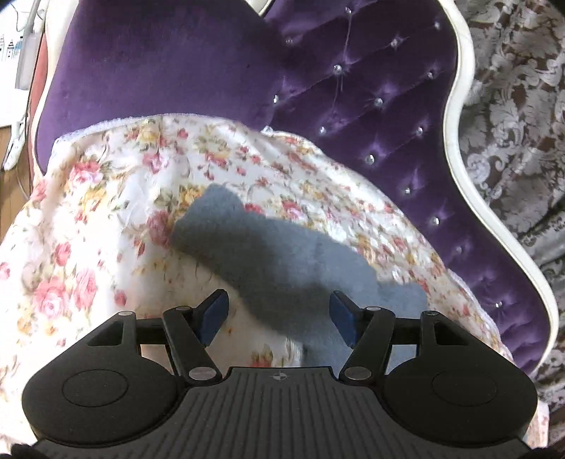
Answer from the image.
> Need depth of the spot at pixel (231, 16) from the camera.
It's about 23.2cm away.
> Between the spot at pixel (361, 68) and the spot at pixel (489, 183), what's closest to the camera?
It's the spot at pixel (361, 68).
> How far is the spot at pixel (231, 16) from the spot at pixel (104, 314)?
~33.1cm
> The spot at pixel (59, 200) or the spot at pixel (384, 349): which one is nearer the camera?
That would be the spot at pixel (384, 349).
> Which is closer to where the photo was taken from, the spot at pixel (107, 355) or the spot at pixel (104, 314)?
The spot at pixel (107, 355), I think.
